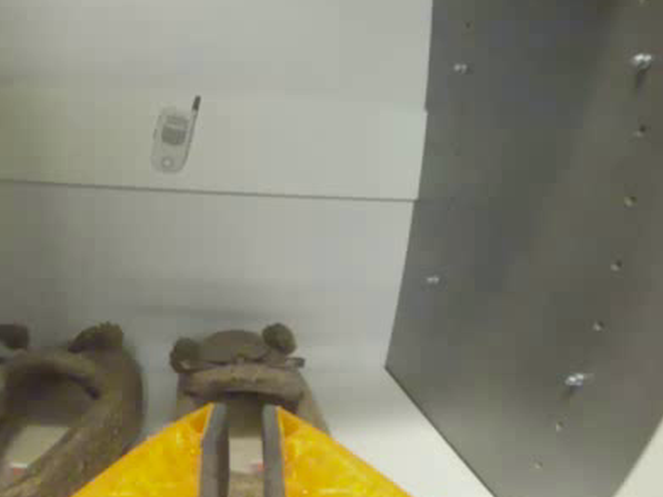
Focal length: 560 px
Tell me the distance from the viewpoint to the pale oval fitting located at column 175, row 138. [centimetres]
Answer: 34.4 centimetres
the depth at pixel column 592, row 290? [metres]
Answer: 0.221 metres
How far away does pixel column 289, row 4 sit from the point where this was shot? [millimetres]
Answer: 342 millimetres
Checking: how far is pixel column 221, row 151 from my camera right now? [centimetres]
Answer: 35.5 centimetres
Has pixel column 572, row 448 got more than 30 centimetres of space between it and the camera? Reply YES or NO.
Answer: NO
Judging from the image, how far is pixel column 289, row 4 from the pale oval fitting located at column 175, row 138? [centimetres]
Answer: 13.1 centimetres
